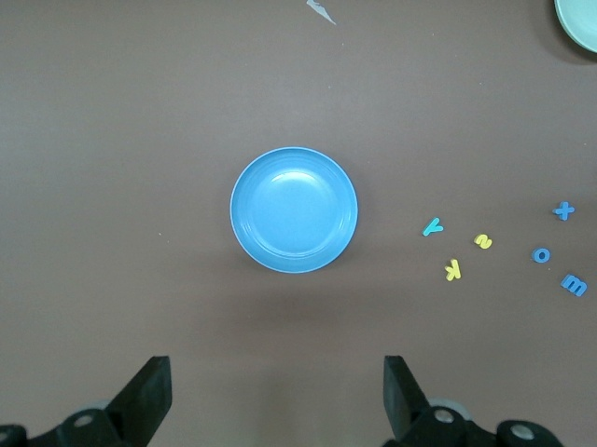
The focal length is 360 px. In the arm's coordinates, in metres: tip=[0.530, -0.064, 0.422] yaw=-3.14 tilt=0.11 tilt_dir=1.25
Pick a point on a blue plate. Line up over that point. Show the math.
Blue plate: at (294, 209)
Going straight down, the gripper lands at: (303, 216)
Gap right in the picture ≈ -0.015 m
Gap up in the picture ≈ 0.012 m
Picture right, in the arm's axes = (cos(yaw), sin(yaw)) = (cos(-3.14), sin(-3.14)) = (-1.000, -0.002)
Picture up, in the arm's axes = (-sin(yaw), cos(yaw)) = (0.002, -1.000)
Move = gap right * picture right + gap up * picture up = -0.015 * (-1.000, -0.002) + 0.012 * (0.002, -1.000) = (0.015, -0.012) m
Goal = tip + move = (0.530, -0.064) + (0.015, -0.012) = (0.545, -0.076) m
Length of the move = sqrt(0.015^2 + (-0.012)^2) = 0.019 m
Already lined up (within 0.02 m)? 0.019 < 0.02, so yes
